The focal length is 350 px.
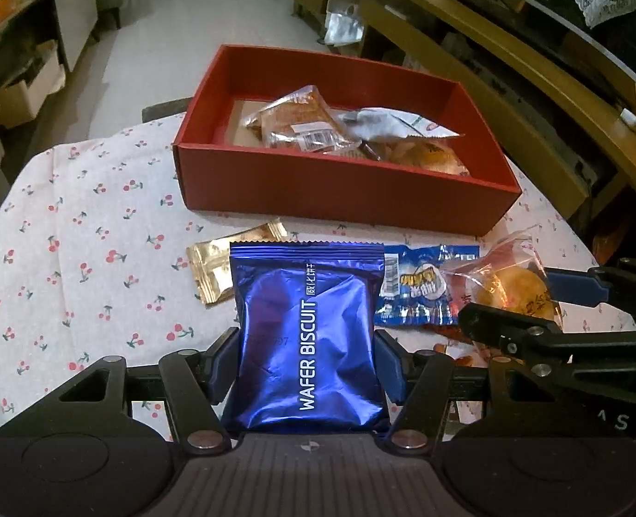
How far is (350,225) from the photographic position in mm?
293

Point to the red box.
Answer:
(347,191)

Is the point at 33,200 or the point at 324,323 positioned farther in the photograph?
the point at 33,200

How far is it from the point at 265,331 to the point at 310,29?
149.8 centimetres

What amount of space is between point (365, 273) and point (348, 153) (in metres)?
0.138

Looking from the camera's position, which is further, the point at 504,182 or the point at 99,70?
the point at 99,70

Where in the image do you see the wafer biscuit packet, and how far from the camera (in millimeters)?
[308,343], 141 millimeters

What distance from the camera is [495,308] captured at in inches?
5.49

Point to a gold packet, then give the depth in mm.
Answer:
[218,265], 243 mm

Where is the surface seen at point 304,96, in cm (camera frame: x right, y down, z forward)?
(-1.3, -16.6, 32.8)

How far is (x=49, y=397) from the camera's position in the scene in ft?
0.192

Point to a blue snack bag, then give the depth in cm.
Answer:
(421, 286), 25.1 cm

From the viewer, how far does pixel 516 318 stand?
127mm

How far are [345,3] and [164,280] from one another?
104.2 cm

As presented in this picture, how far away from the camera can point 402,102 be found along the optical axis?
0.382 metres

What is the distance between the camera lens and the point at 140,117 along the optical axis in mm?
766

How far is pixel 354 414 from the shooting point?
0.122m

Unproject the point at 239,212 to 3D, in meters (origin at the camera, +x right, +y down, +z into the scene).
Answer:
(-0.065, -0.039, 0.280)

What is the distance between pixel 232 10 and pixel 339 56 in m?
1.441

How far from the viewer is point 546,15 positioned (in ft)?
1.662

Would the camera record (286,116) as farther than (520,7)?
No
